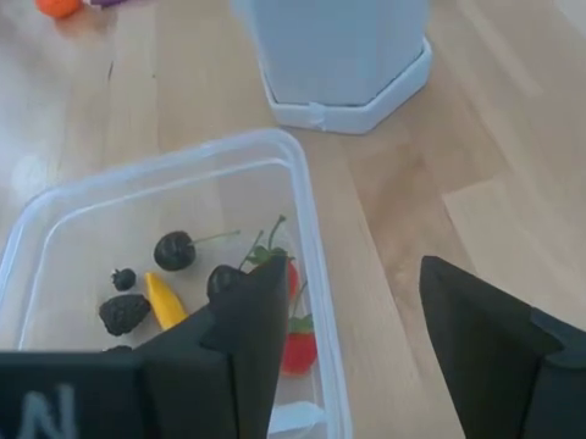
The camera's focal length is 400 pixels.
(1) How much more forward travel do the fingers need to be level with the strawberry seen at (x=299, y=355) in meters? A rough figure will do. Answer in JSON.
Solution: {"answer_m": 0.07}
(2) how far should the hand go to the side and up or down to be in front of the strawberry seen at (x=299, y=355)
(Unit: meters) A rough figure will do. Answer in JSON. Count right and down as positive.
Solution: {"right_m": -0.02, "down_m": 0.08}
